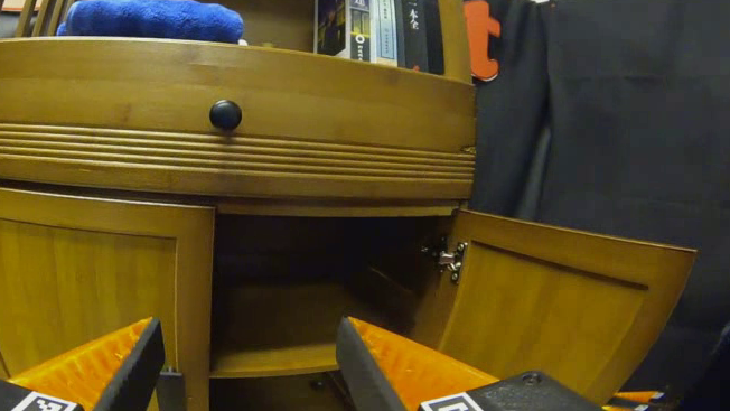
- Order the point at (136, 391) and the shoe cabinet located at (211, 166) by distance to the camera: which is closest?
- The point at (136, 391)
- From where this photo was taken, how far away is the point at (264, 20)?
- 579 millimeters
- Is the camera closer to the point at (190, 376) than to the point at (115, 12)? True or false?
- False
